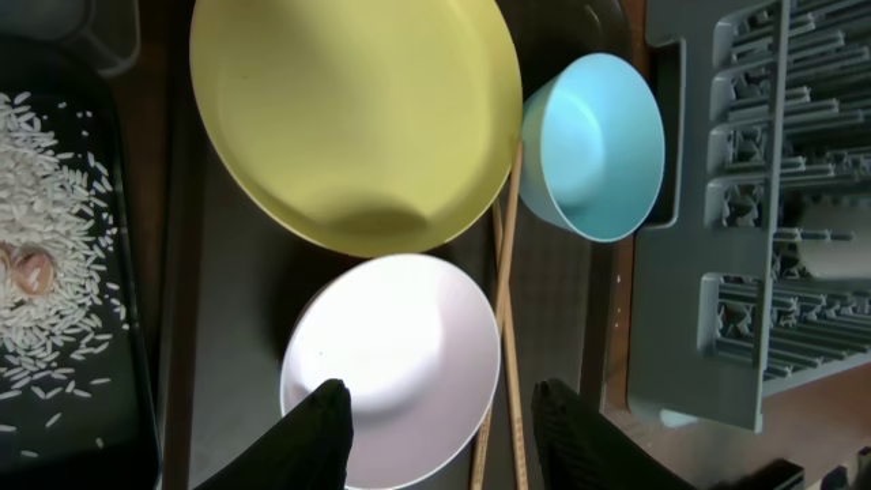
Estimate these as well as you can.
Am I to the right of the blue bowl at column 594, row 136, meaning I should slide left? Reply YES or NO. NO
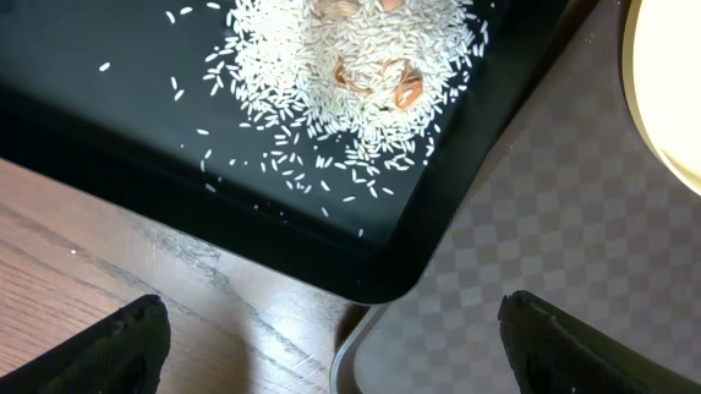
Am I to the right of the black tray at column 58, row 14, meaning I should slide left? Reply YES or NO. YES
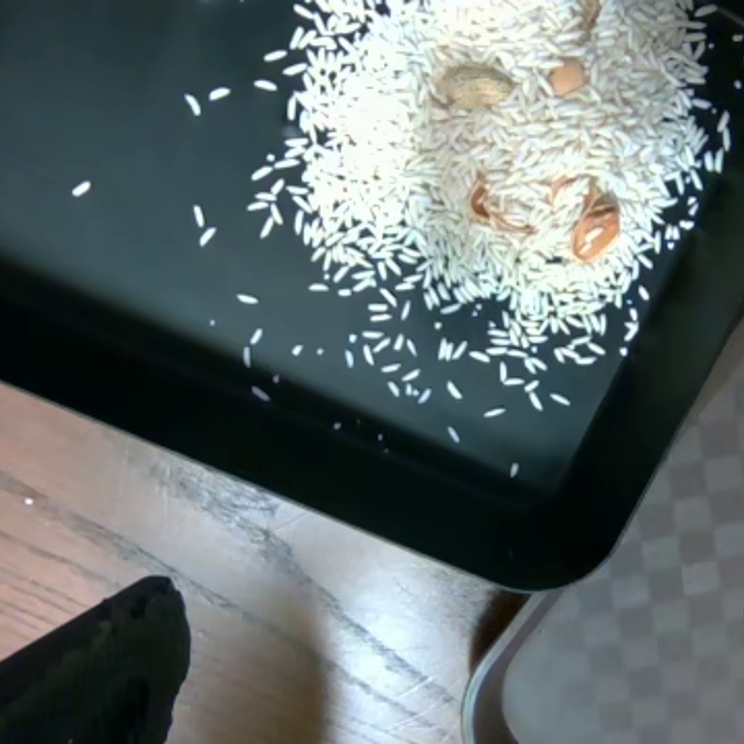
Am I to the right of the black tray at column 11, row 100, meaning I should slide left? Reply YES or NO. YES
